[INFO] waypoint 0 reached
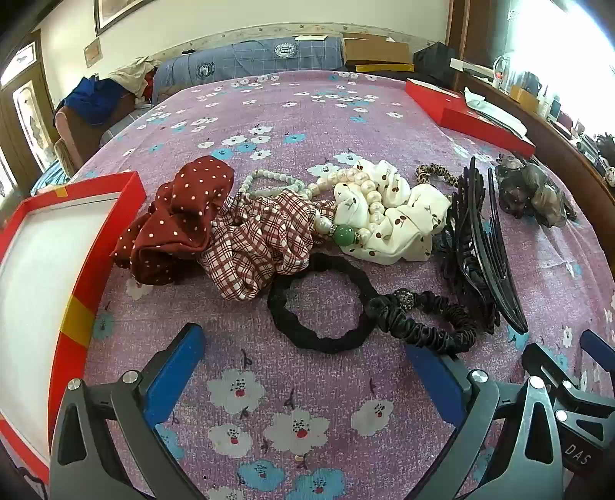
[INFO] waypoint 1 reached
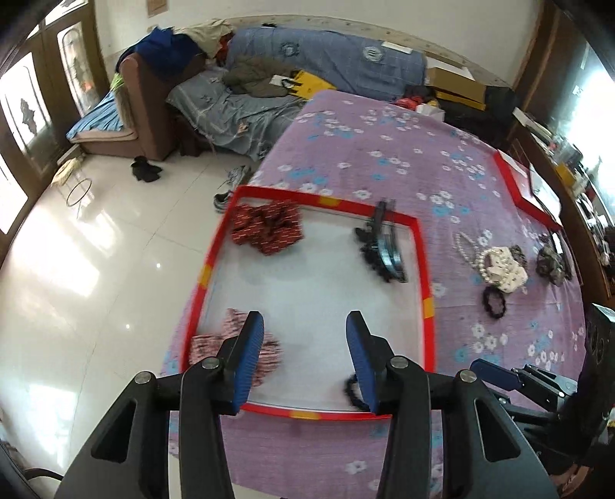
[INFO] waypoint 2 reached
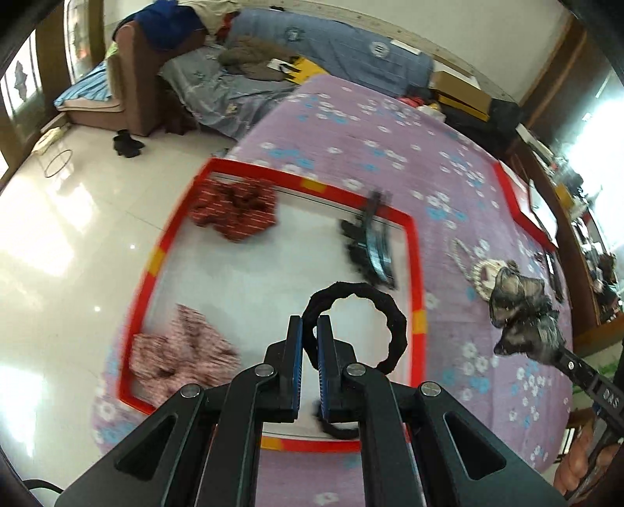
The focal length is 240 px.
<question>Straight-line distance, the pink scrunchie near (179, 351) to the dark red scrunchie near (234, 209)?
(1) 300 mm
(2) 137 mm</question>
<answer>(2)</answer>
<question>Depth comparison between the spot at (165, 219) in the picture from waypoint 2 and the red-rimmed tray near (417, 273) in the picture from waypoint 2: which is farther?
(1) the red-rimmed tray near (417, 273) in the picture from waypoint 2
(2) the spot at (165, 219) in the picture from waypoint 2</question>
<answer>(2)</answer>
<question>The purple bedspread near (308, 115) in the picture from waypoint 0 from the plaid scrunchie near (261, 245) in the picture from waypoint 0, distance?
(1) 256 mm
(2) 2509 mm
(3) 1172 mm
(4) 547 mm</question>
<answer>(1)</answer>
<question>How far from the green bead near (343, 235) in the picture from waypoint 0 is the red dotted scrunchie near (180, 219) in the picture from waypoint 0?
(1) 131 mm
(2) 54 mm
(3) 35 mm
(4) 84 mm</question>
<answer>(4)</answer>
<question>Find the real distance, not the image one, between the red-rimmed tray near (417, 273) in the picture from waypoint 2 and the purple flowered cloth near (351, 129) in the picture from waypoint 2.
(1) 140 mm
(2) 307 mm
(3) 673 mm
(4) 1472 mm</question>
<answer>(2)</answer>
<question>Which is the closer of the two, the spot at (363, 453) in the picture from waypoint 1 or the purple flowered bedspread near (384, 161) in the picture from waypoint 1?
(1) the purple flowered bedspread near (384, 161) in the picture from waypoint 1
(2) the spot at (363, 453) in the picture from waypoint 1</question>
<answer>(2)</answer>
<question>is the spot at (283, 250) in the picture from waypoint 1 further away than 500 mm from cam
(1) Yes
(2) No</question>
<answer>(2)</answer>
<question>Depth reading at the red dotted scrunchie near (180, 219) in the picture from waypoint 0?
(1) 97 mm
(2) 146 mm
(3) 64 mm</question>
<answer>(1)</answer>
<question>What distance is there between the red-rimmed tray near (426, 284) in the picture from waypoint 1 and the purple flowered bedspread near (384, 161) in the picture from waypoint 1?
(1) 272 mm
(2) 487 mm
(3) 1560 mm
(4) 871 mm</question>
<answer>(1)</answer>
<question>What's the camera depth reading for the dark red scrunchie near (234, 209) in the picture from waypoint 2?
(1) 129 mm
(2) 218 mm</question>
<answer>(2)</answer>
